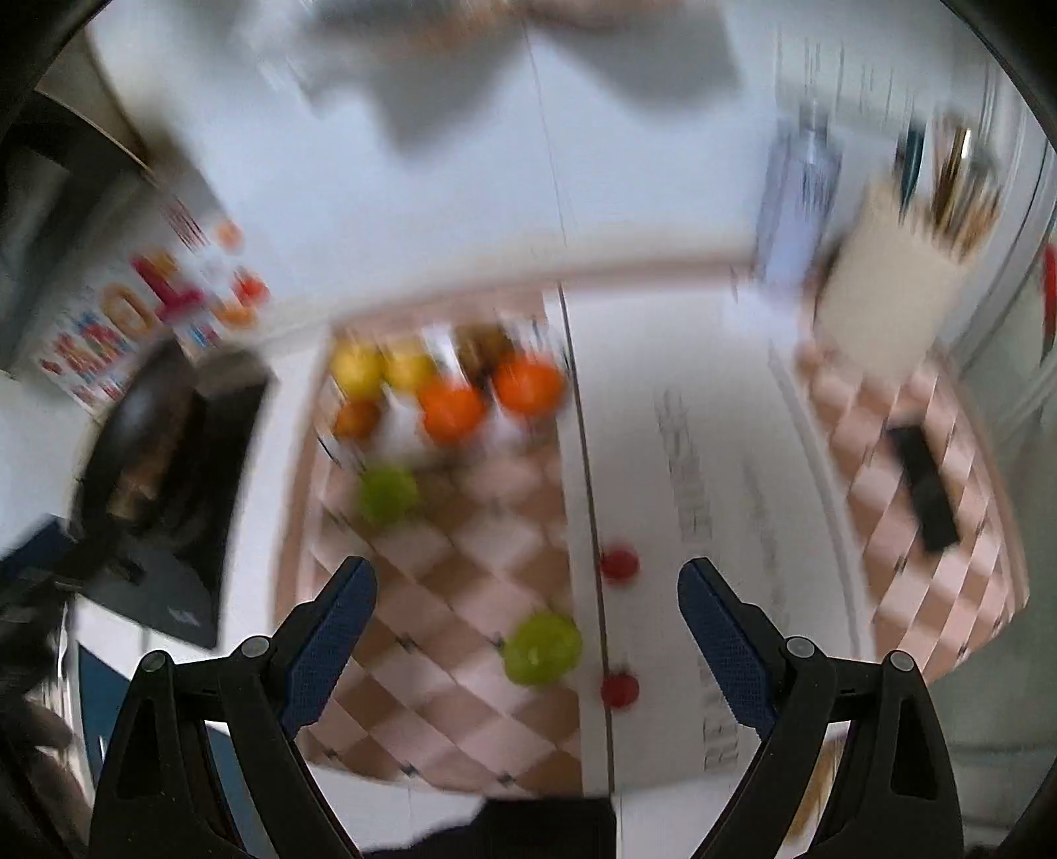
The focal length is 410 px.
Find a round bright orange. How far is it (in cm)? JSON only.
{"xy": [530, 386], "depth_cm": 34.0}
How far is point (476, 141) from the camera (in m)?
0.33
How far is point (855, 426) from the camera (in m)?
0.31
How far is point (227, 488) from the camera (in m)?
0.42
